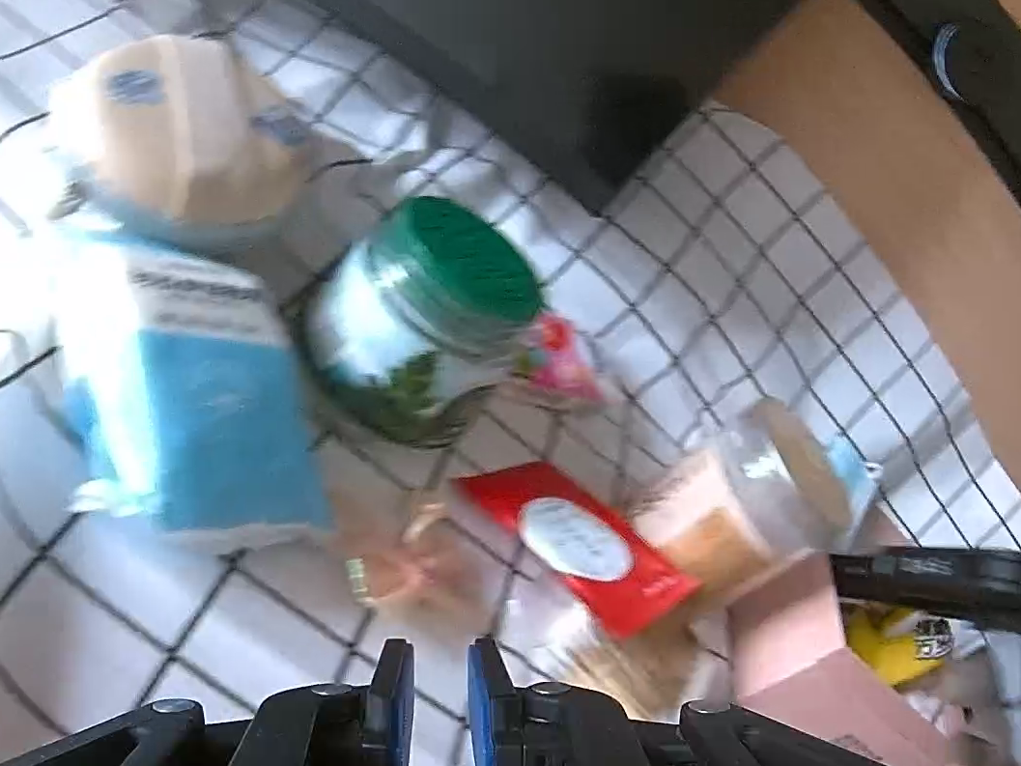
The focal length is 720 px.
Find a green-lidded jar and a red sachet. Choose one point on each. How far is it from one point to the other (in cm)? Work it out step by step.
Green-lidded jar: pixel (411, 333), depth: about 23.7 cm
Red sachet: pixel (581, 538), depth: about 29.4 cm
Gap across the image: about 10.1 cm
Depth gap = 29.4 - 23.7 = 5.7 cm
Total distance = sqrt(gap across the image^2 + depth gap^2) = sqrt(10.1^2 + 5.7^2) = 11.6 cm
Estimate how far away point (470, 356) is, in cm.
24.4
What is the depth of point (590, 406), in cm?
37.8
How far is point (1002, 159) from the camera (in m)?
0.352
